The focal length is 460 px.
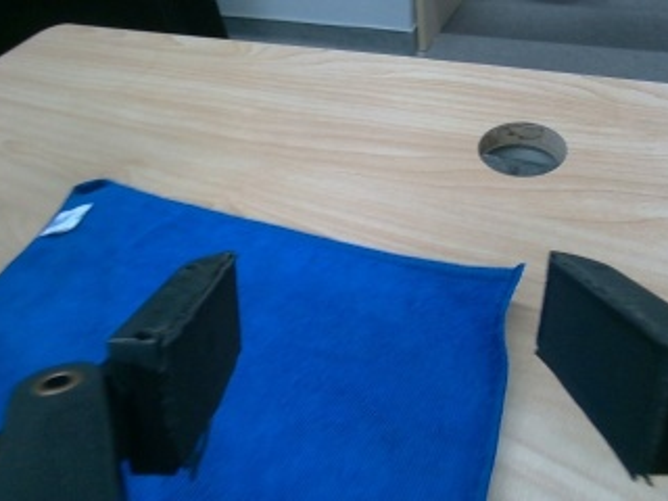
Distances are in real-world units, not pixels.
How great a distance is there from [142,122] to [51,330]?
188 mm

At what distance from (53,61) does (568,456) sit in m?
0.549

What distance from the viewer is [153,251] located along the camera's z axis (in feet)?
0.866

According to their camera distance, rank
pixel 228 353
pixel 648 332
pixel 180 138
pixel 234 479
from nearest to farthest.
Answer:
pixel 648 332 → pixel 228 353 → pixel 234 479 → pixel 180 138

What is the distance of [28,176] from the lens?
0.342m

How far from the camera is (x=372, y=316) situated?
8.30 inches

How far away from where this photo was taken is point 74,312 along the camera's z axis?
0.244m

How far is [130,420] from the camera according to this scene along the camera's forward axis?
0.069 metres

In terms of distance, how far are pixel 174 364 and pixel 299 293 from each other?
160mm

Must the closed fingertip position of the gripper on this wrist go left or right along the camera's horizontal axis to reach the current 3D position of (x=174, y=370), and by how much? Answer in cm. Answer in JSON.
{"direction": "left", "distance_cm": 3.7}

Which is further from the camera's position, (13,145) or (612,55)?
(612,55)

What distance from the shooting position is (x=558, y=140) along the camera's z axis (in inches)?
10.28

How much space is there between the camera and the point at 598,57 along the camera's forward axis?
1260 millimetres

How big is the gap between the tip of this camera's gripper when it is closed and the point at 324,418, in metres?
0.097

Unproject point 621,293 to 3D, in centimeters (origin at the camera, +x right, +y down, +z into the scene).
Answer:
(5.0, 0.7, 7.7)

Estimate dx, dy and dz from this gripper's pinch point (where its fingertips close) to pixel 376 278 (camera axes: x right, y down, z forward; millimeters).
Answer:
(8, 7, 111)

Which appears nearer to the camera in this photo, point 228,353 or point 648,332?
point 648,332

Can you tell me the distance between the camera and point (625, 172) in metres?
0.237

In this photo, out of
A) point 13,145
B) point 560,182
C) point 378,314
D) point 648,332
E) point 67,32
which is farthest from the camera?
point 67,32

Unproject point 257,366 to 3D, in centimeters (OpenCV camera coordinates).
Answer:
(-3.4, 5.2, 20.6)

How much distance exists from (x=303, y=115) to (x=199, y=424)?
277 mm

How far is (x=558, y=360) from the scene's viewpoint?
91 mm

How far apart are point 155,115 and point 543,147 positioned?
0.287m

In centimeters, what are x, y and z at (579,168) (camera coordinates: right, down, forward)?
(13.6, -4.6, 24.5)

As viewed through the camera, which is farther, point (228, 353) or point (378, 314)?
point (378, 314)

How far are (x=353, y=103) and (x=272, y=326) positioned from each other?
7.16 inches

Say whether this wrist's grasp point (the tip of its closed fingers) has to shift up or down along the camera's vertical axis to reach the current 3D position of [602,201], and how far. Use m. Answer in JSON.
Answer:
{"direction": "up", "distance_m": 0.032}
